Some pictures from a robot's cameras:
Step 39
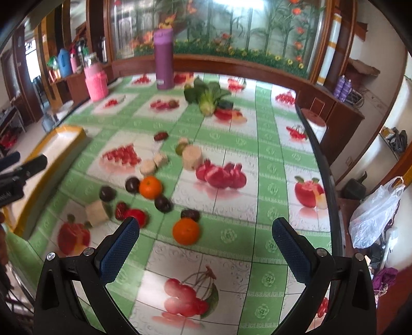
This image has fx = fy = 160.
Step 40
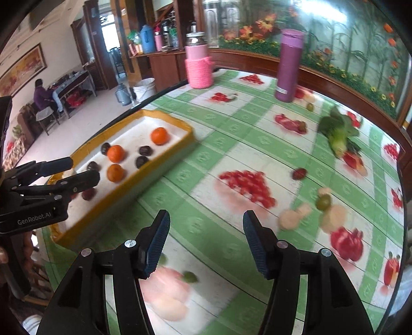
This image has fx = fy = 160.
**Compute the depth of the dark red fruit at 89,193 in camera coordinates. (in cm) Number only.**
22.1

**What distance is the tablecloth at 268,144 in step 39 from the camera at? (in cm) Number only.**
33.0

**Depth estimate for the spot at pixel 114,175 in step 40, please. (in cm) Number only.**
23.1

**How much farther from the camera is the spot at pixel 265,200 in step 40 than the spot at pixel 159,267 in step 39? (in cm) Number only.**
4.1

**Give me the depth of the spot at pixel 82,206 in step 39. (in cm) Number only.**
20.7

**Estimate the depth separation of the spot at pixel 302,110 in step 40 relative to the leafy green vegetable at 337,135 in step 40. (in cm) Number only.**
11.7

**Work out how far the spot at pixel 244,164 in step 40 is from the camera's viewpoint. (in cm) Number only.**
25.1

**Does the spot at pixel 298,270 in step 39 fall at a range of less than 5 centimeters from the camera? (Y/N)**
N

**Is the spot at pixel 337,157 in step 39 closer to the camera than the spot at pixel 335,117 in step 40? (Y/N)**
N

